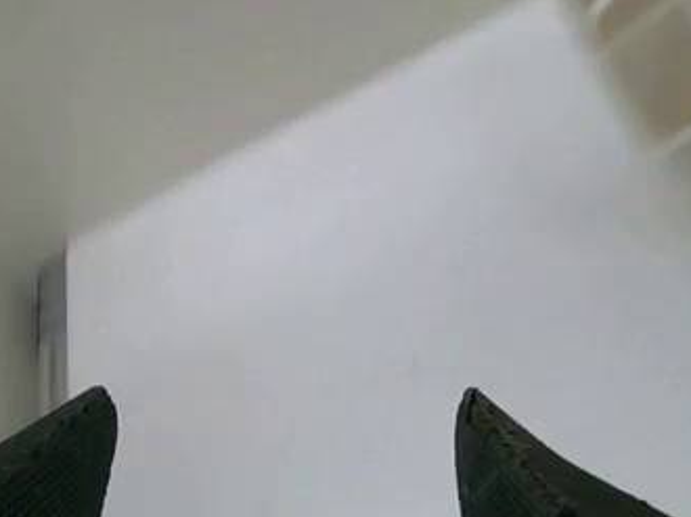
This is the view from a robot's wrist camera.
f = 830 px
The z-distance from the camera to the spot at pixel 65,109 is 560 mm.
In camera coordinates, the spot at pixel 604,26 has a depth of 361 mm.
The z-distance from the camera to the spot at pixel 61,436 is 116 mm.
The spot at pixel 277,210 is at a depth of 587 mm.
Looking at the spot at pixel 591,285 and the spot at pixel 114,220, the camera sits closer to the spot at pixel 591,285.
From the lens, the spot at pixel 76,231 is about 668 mm away.
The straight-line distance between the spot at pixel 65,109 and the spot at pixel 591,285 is 361 mm.
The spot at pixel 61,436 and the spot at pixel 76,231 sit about 583 mm from each other.
